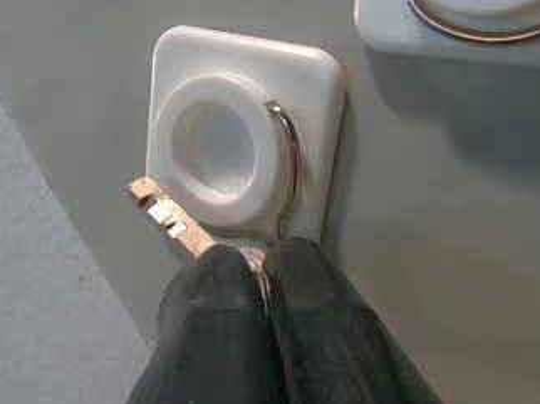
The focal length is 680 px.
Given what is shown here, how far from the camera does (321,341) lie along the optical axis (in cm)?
7.2

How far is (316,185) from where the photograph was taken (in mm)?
113

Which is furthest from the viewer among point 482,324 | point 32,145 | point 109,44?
point 32,145

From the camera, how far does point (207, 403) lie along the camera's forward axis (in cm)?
6.1

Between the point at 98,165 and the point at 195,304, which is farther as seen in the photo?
the point at 98,165

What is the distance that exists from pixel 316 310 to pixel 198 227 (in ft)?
0.157

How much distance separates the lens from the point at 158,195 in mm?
128

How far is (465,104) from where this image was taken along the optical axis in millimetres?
97

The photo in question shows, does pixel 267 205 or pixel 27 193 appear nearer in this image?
pixel 267 205

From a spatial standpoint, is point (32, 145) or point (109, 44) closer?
point (109, 44)

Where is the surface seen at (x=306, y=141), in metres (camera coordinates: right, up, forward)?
(0.006, 0.010, 0.112)

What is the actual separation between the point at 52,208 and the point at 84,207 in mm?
13

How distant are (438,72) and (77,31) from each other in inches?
2.97

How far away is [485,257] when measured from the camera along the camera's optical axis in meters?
0.100

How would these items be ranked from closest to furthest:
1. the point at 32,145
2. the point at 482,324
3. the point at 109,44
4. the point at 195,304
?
1. the point at 195,304
2. the point at 482,324
3. the point at 109,44
4. the point at 32,145

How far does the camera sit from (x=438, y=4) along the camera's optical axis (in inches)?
3.70

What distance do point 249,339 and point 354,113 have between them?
4.9cm

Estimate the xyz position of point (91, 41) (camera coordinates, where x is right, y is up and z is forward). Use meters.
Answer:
(-0.036, 0.032, 0.135)

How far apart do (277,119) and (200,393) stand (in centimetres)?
6.0

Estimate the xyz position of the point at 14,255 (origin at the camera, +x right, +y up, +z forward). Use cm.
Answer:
(-6.6, -1.4, 16.9)

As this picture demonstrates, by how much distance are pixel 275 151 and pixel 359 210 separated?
0.66 inches

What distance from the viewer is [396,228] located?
0.107 metres

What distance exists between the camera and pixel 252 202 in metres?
0.117
